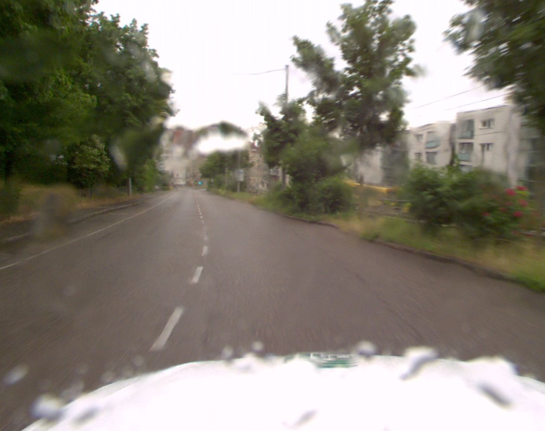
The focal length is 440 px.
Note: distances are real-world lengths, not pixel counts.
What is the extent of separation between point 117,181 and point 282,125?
25.3 meters

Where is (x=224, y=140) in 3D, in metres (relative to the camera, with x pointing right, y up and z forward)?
(-6.34, 10.32, 61.54)

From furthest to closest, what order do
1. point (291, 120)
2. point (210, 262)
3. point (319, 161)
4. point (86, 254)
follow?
1. point (291, 120)
2. point (319, 161)
3. point (86, 254)
4. point (210, 262)

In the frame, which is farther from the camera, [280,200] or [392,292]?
[280,200]

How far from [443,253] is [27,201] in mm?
21408

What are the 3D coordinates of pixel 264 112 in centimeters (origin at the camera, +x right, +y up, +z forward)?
(-33, 589, 2531)

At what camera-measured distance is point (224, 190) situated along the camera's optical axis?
75295mm

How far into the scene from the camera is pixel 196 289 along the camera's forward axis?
697 cm

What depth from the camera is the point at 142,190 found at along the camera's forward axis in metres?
65.5

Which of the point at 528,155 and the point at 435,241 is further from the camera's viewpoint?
the point at 528,155

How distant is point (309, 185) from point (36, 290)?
15.4 m

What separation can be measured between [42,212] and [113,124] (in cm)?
1060

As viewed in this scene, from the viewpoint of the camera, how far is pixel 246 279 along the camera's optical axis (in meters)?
7.68

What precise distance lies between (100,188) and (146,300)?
38.5m

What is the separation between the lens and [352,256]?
381 inches

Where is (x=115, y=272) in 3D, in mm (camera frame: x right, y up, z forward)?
(-2921, -1034, 8834)

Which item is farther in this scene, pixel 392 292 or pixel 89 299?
pixel 89 299

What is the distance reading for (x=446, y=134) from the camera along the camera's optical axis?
187ft

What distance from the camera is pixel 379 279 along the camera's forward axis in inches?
280

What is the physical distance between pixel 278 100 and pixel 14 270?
57.9 ft

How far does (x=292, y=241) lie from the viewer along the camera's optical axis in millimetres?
12664

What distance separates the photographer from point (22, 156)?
63.0 feet

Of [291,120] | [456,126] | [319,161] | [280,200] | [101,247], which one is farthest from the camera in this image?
[456,126]
